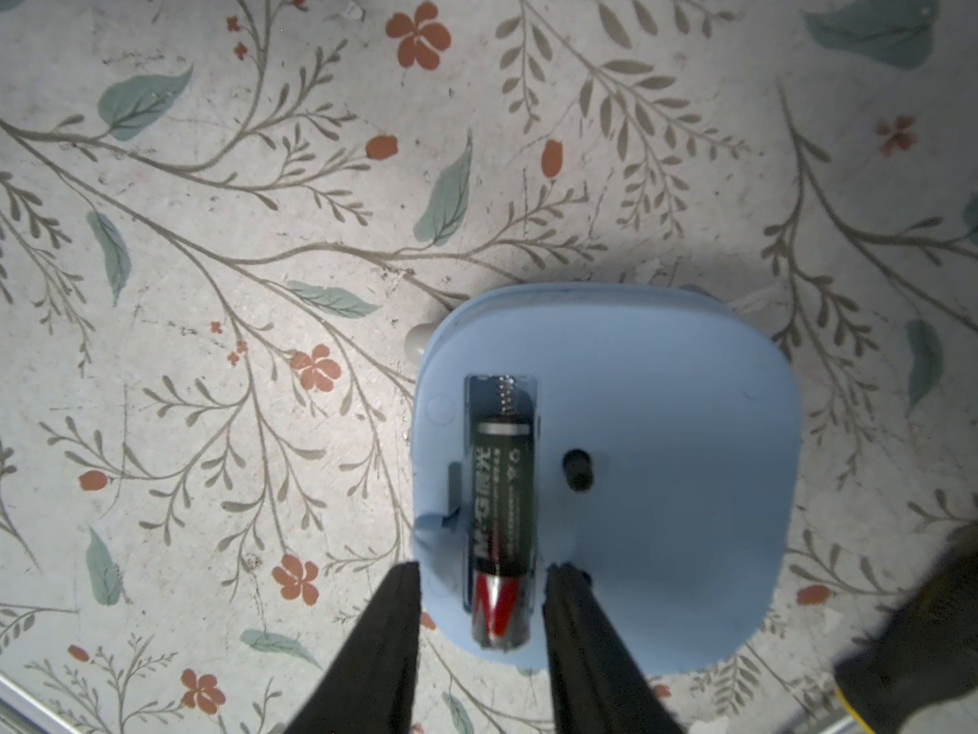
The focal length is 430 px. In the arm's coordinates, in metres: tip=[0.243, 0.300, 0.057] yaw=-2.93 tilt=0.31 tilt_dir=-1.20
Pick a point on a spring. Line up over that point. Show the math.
Spring: pixel (506, 394)
Spot straight below the gripper: (490, 581)
Gap right in the picture ~ 0.002 m
Gap up in the picture ~ 0.038 m
Picture right, in the arm's axes = (cos(yaw), sin(yaw)) = (cos(-2.93), sin(-2.93)) = (-0.978, -0.210)
Picture up, in the arm's axes = (-sin(yaw), cos(yaw)) = (0.210, -0.978)
Move = gap right * picture right + gap up * picture up = 0.002 * (-0.978, -0.210) + 0.038 * (0.210, -0.978) = (0.006, -0.038) m
Target = tip + move = (0.243, 0.300) + (0.006, -0.038) = (0.249, 0.262) m
Length of the move = sqrt(0.006**2 + (-0.038)**2) = 0.038 m
Lined up to begin with (within 0.02 m)? 0.038 >= 0.02, so no
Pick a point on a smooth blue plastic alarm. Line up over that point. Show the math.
Smooth blue plastic alarm: pixel (656, 496)
Spot straight below the gripper: (490, 581)
Gap right in the picture ~ 0.038 m
Gap up in the picture ~ 0.018 m
Picture right, in the arm's axes = (cos(yaw), sin(yaw)) = (cos(-2.93), sin(-2.93)) = (-0.978, -0.210)
Picture up, in the arm's axes = (-sin(yaw), cos(yaw)) = (0.210, -0.978)
Move = gap right * picture right + gap up * picture up = 0.038 * (-0.978, -0.210) + 0.018 * (0.210, -0.978) = (-0.033, -0.026) m
Target = tip + move = (0.243, 0.300) + (-0.033, -0.026) = (0.210, 0.274) m
Length of the move = sqrt((-0.033)**2 + (-0.026)**2) = 0.042 m
Lined up to begin with (within 0.02 m)? 0.042 >= 0.02, so no
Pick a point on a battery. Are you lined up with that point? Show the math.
Battery: pixel (501, 496)
Spot straight below the gripper: (490, 581)
Gap right in the picture ~ 0.002 m
Gap up in the picture ~ 0.018 m
Picture right, in the arm's axes = (cos(yaw), sin(yaw)) = (cos(-2.93), sin(-2.93)) = (-0.978, -0.210)
Picture up, in the arm's axes = (-sin(yaw), cos(yaw)) = (0.210, -0.978)
Move = gap right * picture right + gap up * picture up = 0.002 * (-0.978, -0.210) + 0.018 * (0.210, -0.978) = (0.002, -0.018) m
Target = tip + move = (0.243, 0.300) + (0.002, -0.018) = (0.245, 0.282) m
Length of the move = sqrt(0.002**2 + (-0.018)**2) = 0.018 m
Lined up (within 0.02 m)? 0.018 < 0.02, so yes
